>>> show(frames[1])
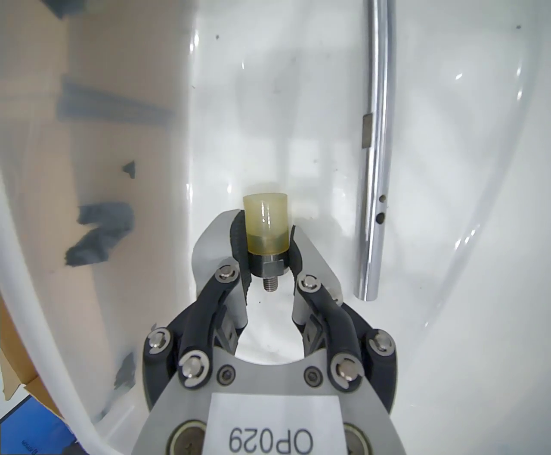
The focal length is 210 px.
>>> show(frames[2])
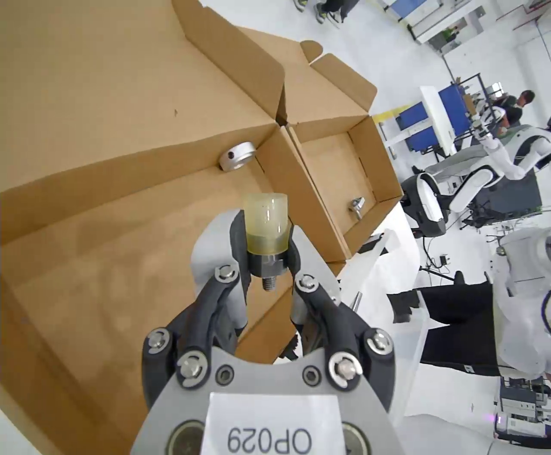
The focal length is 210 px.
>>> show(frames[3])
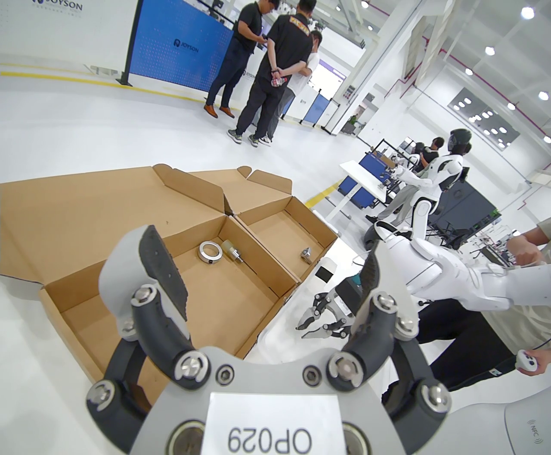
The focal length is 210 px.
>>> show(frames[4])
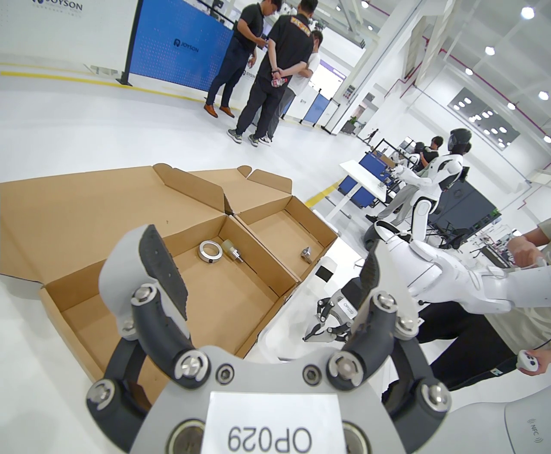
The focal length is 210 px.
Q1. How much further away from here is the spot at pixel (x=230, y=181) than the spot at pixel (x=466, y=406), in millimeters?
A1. 323

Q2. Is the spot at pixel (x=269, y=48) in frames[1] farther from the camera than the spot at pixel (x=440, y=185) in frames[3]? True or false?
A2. false

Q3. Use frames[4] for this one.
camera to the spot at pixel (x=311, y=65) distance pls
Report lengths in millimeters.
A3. 2438

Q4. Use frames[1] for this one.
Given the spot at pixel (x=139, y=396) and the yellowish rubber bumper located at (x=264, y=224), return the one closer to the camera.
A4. yellowish rubber bumper located at (x=264, y=224)

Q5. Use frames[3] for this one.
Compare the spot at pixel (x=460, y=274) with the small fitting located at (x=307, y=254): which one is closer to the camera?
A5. spot at pixel (x=460, y=274)

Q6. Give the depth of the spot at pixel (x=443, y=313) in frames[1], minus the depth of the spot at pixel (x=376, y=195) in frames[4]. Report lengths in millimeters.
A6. -1864

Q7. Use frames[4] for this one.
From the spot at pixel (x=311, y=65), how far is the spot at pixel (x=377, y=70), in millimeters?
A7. 3205

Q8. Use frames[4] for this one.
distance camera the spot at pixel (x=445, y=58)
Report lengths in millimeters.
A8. 4652

